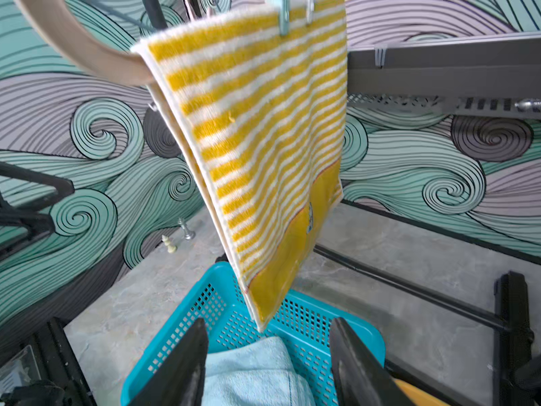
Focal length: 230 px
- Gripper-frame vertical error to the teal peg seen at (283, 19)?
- You'd move 0.132 metres up.
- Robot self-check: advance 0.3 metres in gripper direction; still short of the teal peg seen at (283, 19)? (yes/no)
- No
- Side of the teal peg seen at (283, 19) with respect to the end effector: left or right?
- My answer: right.
